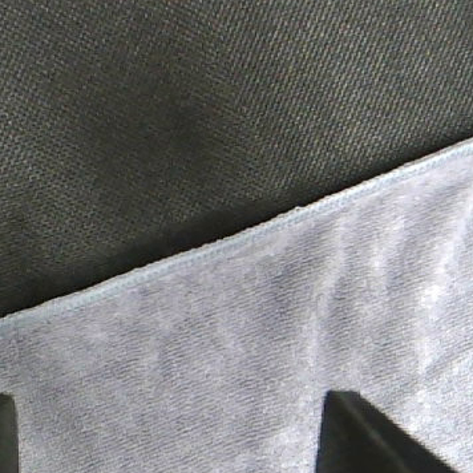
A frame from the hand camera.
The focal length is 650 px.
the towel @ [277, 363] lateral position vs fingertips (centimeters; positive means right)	3.9
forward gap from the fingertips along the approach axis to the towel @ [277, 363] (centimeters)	9.7
